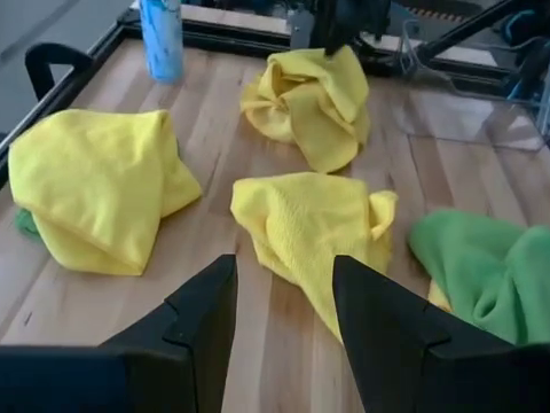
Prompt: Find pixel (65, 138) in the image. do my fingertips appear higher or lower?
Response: Lower.

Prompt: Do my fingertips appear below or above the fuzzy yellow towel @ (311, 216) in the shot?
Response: Below.

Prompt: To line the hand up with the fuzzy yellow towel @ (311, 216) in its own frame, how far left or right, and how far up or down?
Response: Right by 42 millimeters, down by 73 millimeters.

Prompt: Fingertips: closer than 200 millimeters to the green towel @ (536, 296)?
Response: No.

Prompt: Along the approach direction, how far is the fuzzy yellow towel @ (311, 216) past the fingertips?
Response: Approx. 240 millimeters.

